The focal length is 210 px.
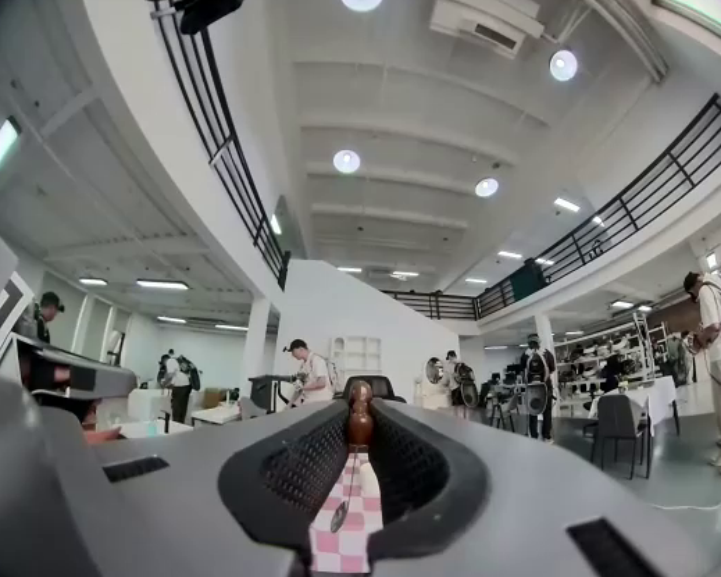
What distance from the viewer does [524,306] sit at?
4803mm

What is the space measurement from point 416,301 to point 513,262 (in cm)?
553.8

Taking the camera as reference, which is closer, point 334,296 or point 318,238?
point 334,296

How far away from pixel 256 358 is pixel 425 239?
760.3 cm

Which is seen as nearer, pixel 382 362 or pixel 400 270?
pixel 382 362

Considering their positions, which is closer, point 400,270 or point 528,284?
point 528,284

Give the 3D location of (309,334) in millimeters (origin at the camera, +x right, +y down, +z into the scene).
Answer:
(-1114, 994, 4420)

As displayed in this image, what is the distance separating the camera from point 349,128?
4556 millimetres

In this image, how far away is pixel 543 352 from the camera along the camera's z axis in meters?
2.541

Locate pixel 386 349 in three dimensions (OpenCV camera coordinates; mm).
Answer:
(584, 1347, 4500)

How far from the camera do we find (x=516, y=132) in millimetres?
4042

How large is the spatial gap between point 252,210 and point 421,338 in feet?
14.500

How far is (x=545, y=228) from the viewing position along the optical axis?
652.0cm

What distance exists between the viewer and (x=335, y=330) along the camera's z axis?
14.816 ft

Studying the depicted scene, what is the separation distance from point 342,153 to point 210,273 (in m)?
3.538

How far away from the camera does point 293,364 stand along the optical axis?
4136mm

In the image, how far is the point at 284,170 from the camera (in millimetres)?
4180
